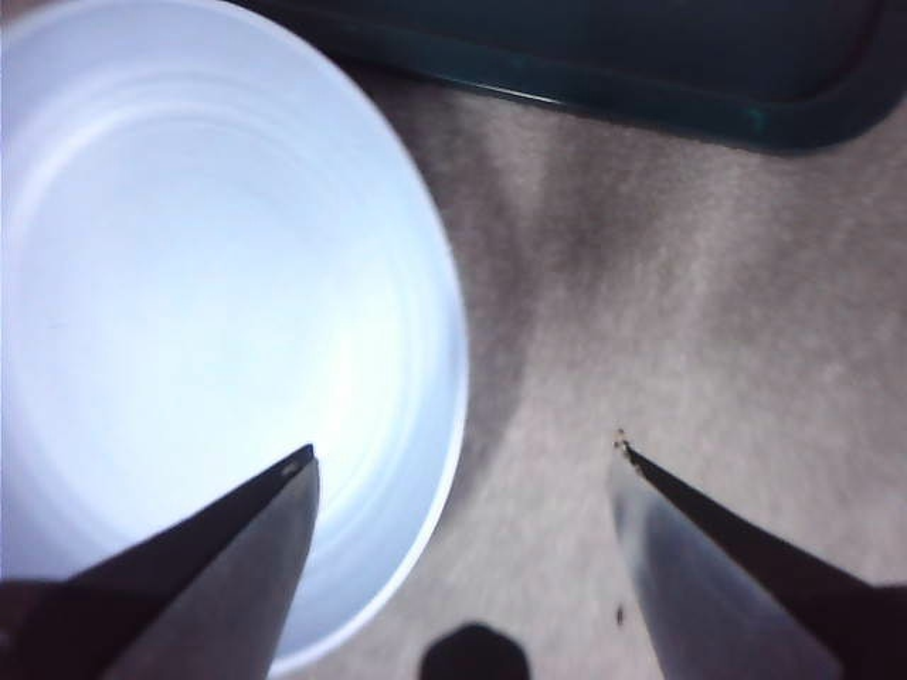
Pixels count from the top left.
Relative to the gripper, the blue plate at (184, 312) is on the left.
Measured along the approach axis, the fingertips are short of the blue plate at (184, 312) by 3 inches.
